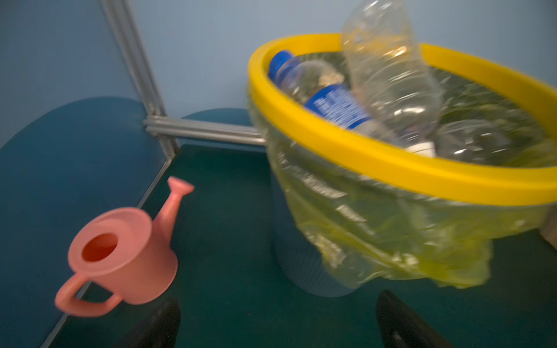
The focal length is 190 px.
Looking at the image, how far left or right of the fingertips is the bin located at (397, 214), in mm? Roughly 75 millimetres right.
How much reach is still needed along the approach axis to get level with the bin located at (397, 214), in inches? 1.4 inches more.
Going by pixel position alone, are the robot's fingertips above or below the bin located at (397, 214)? The robot's fingertips appear below the bin located at (397, 214) in the image.
